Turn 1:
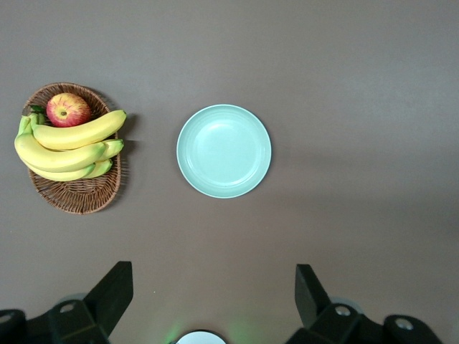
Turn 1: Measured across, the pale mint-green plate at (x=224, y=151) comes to 7.9 in.
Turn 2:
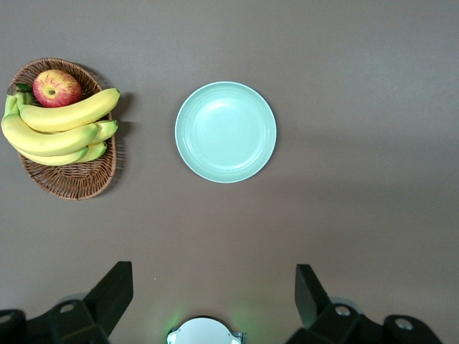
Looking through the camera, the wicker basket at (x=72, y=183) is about 23.4 in away.
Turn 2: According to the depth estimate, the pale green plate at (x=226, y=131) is 22.1 in from the camera.
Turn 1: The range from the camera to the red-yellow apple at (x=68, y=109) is 20.7 in.
